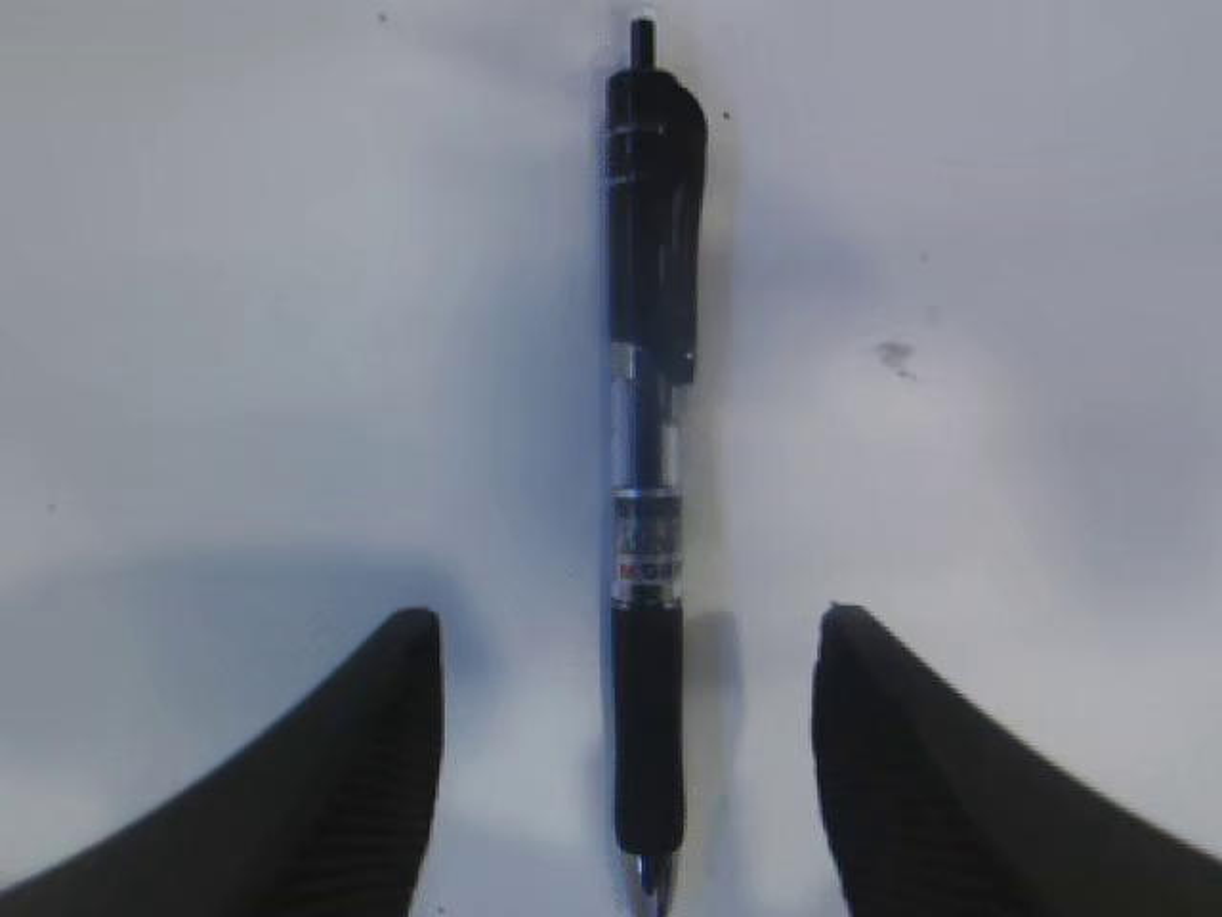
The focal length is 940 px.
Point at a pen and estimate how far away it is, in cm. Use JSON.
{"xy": [650, 518], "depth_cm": 14.2}
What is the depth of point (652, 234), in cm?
14.1
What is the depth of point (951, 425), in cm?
15.0
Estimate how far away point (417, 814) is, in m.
0.11
